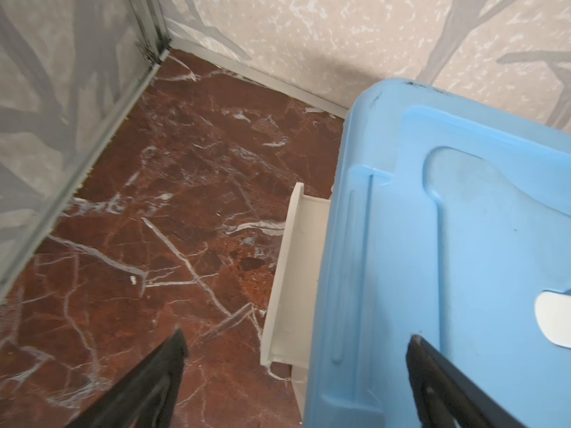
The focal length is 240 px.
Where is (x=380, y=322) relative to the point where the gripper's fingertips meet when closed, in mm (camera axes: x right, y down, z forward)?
(39, -6, 10)

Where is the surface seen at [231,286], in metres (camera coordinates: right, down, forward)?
(-0.059, 0.075, 0.268)

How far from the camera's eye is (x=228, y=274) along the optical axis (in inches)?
10.71

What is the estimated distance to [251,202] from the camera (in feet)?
0.988

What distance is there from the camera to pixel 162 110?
320 mm

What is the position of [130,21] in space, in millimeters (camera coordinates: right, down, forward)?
(-216, -252, 343)

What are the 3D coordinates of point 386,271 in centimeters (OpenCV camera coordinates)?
(4.8, 2.6, 11.2)

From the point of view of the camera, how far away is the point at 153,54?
379mm

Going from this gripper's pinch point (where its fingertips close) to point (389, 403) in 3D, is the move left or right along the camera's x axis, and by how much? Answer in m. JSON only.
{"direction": "right", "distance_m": 0.040}

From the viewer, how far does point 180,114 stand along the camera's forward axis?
12.67 inches

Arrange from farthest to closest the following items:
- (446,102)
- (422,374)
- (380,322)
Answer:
(446,102) > (380,322) > (422,374)

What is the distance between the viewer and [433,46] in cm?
28.2

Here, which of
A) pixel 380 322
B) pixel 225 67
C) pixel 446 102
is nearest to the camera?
pixel 380 322

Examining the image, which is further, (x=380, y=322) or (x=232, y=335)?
(x=232, y=335)

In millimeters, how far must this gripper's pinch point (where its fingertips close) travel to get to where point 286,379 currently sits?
190

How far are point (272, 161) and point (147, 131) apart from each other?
0.521 feet

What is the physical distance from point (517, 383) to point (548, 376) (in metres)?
0.018

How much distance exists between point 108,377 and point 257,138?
0.942 ft

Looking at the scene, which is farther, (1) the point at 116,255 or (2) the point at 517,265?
(1) the point at 116,255

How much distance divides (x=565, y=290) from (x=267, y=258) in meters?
0.235

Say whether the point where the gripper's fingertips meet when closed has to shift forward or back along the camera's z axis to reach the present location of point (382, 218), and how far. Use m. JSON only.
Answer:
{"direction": "forward", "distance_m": 0.026}

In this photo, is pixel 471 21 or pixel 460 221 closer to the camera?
pixel 460 221

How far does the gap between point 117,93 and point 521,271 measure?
48.8 cm

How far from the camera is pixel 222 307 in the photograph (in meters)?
0.261

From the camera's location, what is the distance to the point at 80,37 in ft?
0.949

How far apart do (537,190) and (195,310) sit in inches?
11.57

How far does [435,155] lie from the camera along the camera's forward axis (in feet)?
0.448
